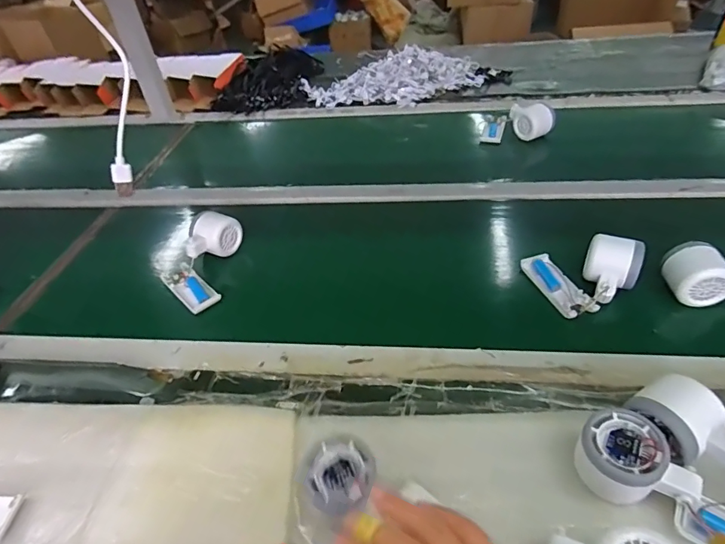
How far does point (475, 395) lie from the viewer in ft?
1.438

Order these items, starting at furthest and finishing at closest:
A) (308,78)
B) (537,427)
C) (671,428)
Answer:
1. (308,78)
2. (537,427)
3. (671,428)

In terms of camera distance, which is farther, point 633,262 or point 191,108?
point 191,108

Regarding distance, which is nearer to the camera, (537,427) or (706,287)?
(537,427)

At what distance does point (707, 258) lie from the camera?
485 millimetres

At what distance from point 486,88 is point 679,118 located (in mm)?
400

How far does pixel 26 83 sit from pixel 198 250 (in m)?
0.972

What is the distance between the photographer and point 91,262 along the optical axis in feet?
2.435

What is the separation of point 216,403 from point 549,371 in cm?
34.2

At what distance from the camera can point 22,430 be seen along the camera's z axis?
1.470 feet

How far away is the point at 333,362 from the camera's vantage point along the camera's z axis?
484mm

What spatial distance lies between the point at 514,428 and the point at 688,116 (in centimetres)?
78.5

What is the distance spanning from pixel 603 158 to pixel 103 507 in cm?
87.6

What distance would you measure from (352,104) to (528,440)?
2.744 feet

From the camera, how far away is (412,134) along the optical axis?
0.881 meters

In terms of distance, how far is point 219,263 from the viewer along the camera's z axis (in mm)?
657

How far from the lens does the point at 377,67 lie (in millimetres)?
1019

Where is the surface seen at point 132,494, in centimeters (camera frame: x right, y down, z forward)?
(-20.1, 19.4, 38.4)

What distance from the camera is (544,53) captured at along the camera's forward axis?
1.127 meters

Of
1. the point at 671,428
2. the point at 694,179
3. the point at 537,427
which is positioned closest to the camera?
the point at 671,428

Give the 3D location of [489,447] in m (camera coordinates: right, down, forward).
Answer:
(0.117, 0.162, 0.407)

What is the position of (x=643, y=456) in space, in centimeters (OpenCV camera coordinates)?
(21.1, 13.9, 33.1)

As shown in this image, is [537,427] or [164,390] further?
[164,390]
